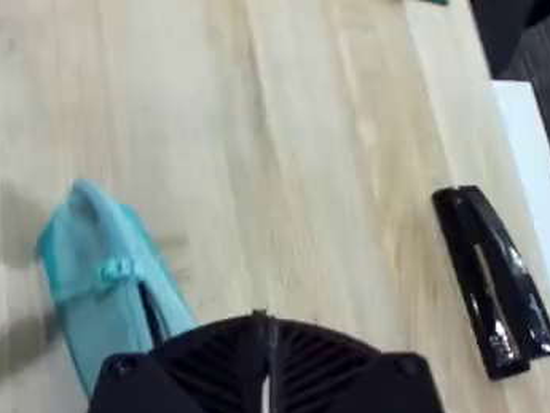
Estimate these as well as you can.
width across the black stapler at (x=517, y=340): 0.06 m.
